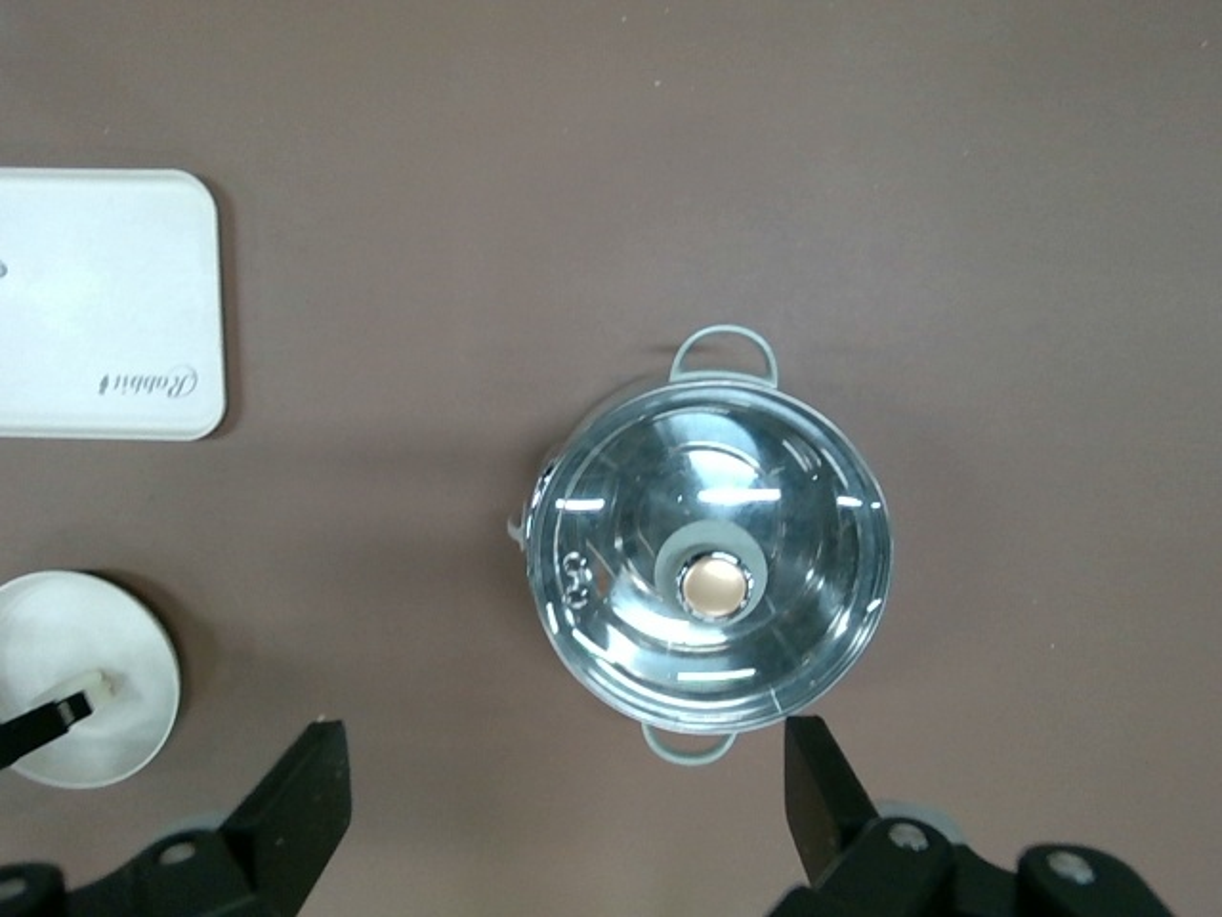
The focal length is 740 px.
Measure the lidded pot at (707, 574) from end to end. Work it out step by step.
Physical size ≈ 24.6 cm
Edges: (590, 414), (823, 692)
Size in pixels = sqrt((823 - 590)^2 + (692 - 414)^2) = 363 px
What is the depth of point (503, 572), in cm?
63.8
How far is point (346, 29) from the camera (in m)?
0.58
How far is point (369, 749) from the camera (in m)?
0.67
